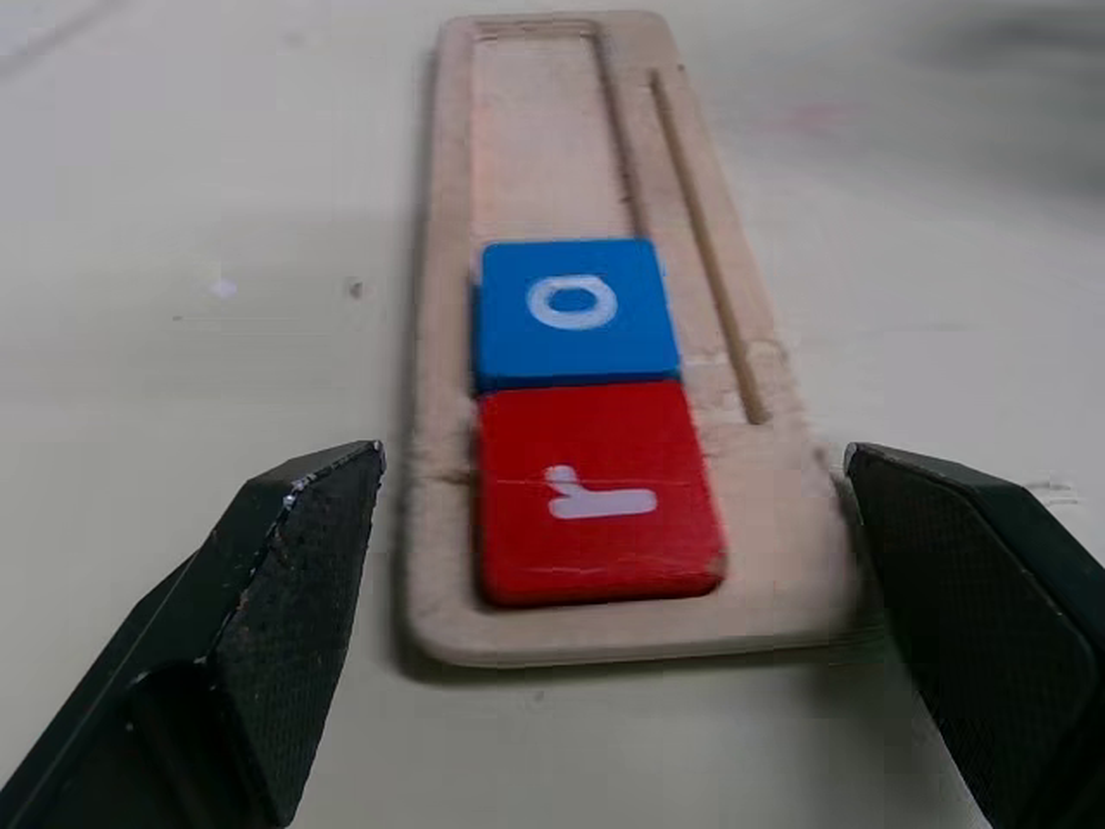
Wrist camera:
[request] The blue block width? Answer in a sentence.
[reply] I'd put it at 3.0 cm.
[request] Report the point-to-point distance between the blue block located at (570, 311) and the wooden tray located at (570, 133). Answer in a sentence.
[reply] They're about 6.6 cm apart.
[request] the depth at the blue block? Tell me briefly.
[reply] 10.9 cm from the camera.
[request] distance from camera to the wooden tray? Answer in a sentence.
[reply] It's 15.4 cm away.
